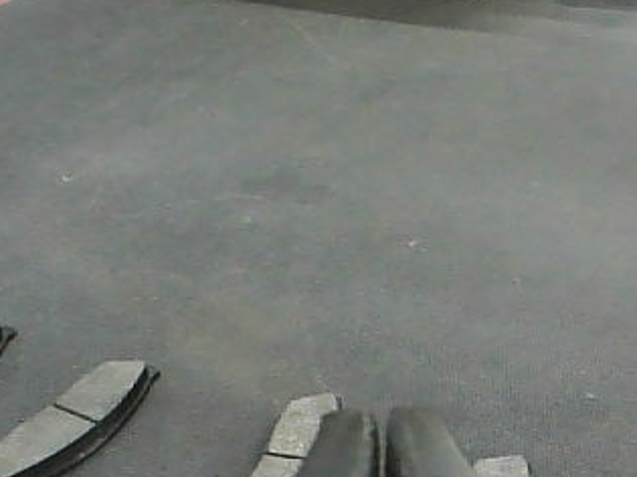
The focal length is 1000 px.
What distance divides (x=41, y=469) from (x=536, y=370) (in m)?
0.256

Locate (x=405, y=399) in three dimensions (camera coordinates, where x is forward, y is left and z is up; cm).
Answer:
(52.1, -4.6, -8.4)

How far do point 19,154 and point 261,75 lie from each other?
0.778 ft

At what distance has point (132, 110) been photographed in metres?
0.880

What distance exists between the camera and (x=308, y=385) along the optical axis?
21.17 inches

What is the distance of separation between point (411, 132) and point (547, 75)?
17.1 centimetres

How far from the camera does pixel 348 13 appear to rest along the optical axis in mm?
1090

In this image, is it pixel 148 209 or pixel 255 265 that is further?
pixel 148 209

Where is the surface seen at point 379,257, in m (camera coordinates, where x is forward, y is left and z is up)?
(0.645, -0.039, -0.012)

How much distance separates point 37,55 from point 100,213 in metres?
0.364

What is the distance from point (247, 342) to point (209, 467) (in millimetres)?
101

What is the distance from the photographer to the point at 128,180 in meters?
0.760

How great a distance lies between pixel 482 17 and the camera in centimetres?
105.5

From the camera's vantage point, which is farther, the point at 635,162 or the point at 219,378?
the point at 635,162

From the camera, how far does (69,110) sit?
34.95 inches

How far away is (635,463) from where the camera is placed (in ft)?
1.541

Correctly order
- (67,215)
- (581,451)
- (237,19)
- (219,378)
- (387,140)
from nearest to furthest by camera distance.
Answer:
(581,451) < (219,378) < (67,215) < (387,140) < (237,19)

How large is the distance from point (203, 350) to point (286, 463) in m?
0.120

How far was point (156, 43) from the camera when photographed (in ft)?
3.380

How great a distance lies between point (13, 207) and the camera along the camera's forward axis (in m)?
0.736

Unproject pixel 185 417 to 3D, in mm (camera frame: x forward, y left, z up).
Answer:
(523, 68, -92)

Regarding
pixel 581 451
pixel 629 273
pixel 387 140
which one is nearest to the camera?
pixel 581 451

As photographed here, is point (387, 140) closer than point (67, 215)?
No
